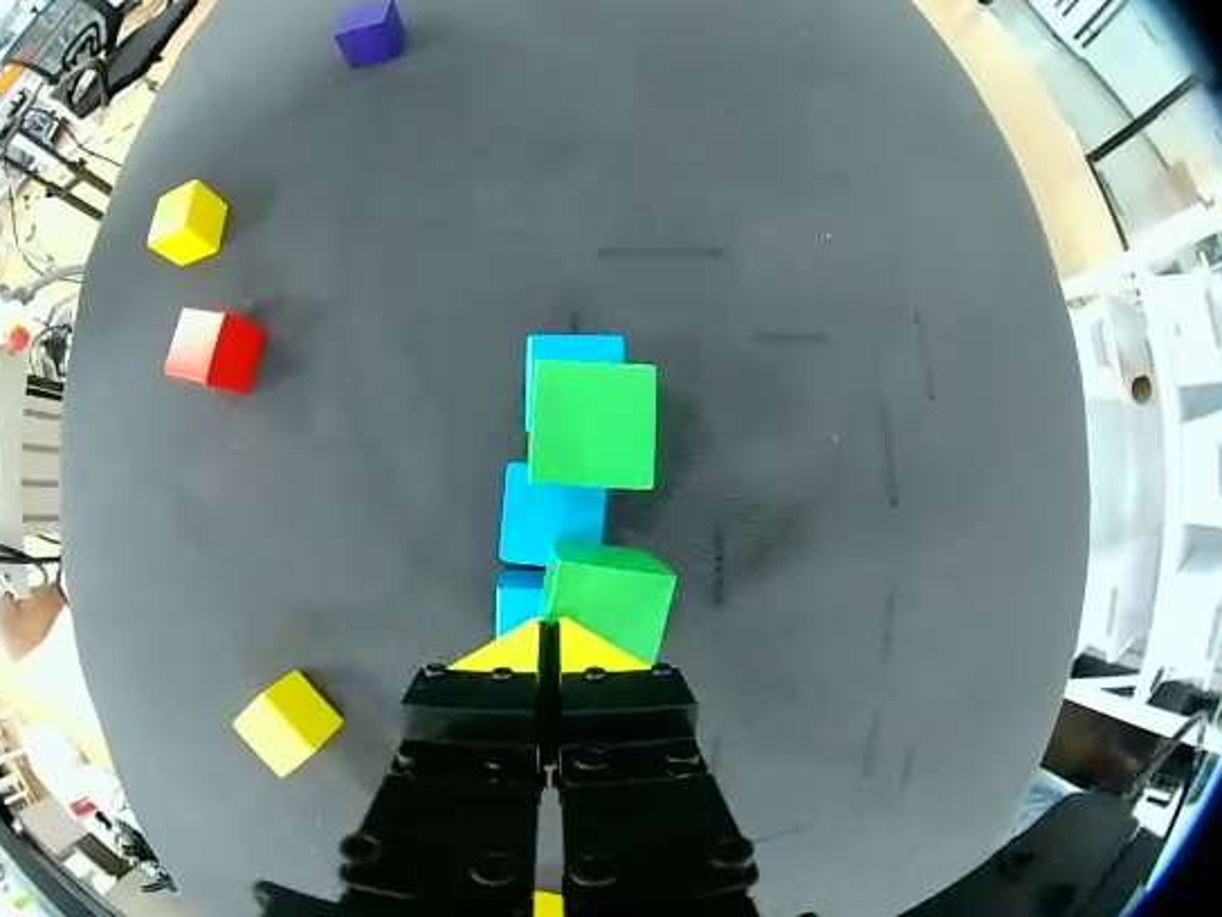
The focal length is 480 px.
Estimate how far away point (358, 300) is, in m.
0.172
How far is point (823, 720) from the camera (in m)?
0.158
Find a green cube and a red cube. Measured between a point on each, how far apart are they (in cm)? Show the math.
Green cube: at (594, 410), depth: about 11.0 cm
Red cube: at (216, 349), depth: about 14.4 cm
Difference in the image plane: about 14.5 cm
Depth difference = 14.4 - 11.0 = 3.4 cm
Distance = sqrt(difference in the image plane^2 + depth difference^2) = sqrt(14.5^2 + 3.4^2) = 14.9 cm
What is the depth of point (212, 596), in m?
0.165
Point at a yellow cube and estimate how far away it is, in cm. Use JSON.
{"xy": [290, 720], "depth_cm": 13.5}
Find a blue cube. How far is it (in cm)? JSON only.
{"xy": [544, 344], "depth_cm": 14.0}
